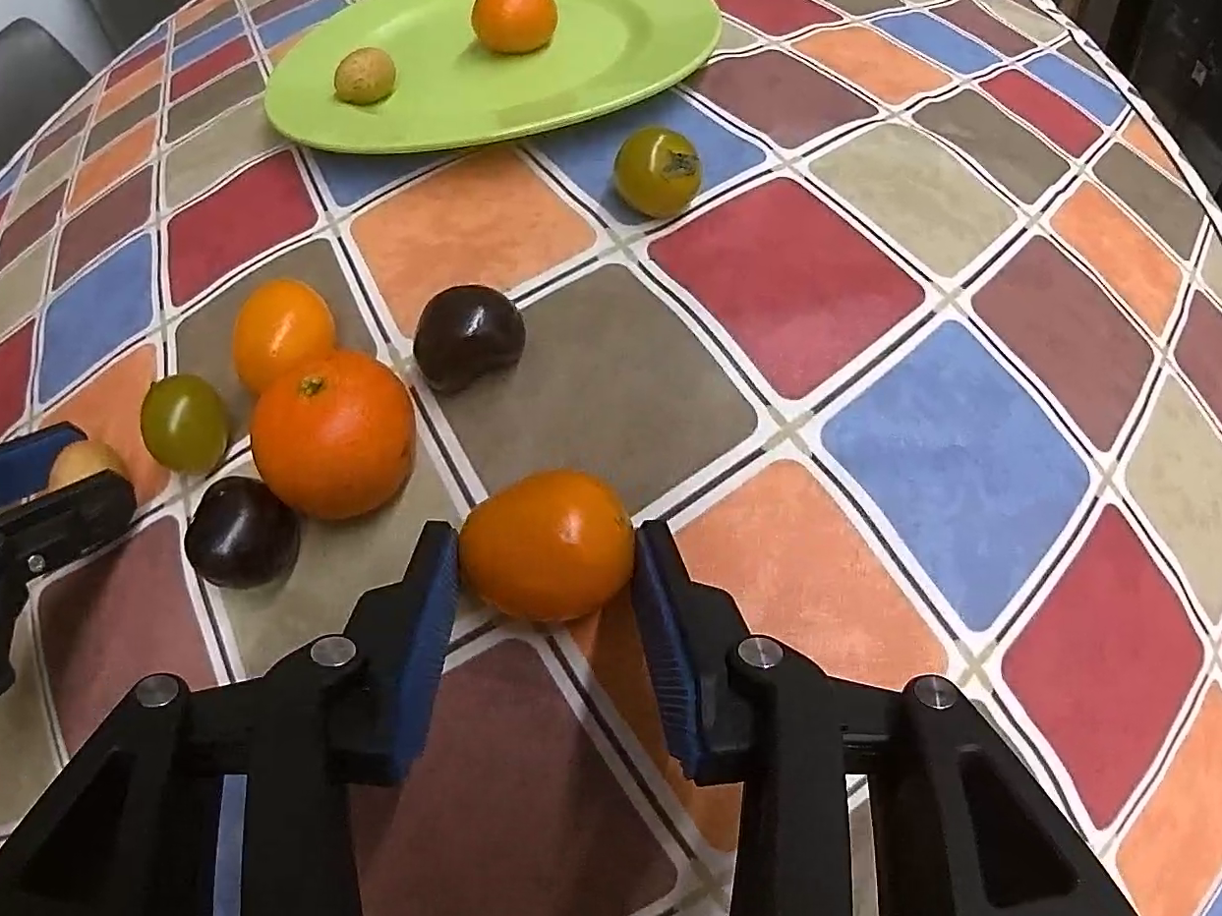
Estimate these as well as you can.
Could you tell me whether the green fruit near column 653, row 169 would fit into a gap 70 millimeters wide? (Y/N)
Y
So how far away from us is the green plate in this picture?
253 millimeters
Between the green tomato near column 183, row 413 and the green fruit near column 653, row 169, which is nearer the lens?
The green tomato
